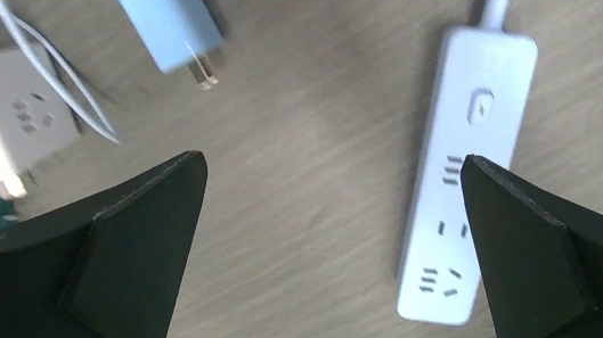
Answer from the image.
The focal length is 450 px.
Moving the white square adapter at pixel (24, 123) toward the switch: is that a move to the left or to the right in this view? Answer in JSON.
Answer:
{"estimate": "right"}
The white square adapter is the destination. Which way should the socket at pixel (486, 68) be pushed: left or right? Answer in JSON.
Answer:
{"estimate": "left"}
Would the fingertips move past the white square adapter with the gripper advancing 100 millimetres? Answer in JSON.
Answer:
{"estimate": true}
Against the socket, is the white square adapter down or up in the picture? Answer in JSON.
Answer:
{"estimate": "down"}
